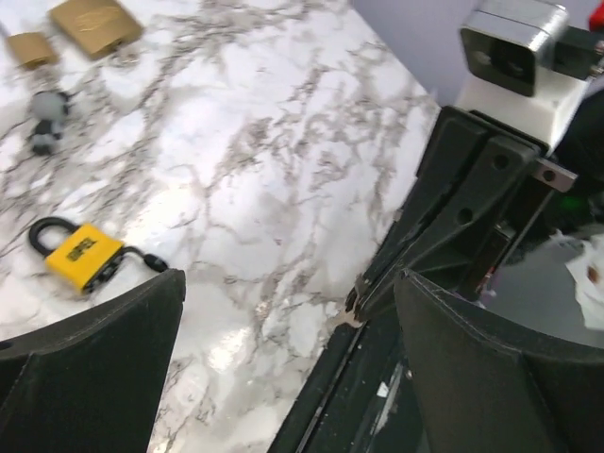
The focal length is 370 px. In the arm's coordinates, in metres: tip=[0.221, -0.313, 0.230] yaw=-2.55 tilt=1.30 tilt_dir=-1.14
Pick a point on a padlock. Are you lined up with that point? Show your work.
Padlock: pixel (87, 260)
Spot straight below the gripper: (175, 330)
Offset right in the image ≈ -0.076 m
Offset up in the image ≈ 0.044 m
Image right, in the arm's axes = (cos(yaw), sin(yaw)) = (cos(-2.55), sin(-2.55)) = (-0.830, -0.558)
Image up, in the arm's axes = (-sin(yaw), cos(yaw)) = (0.558, -0.830)
Move = offset right × image right + offset up × image up = -0.076 × (-0.830, -0.558) + 0.044 × (0.558, -0.830) = (0.088, 0.006) m
Target = tip + move = (0.221, -0.313) + (0.088, 0.006) = (0.309, -0.307) m
Distance to move = √(0.088² + 0.006²) = 0.088 m
Lined up (within 0.02 m)? 0.088 ≥ 0.02, so no
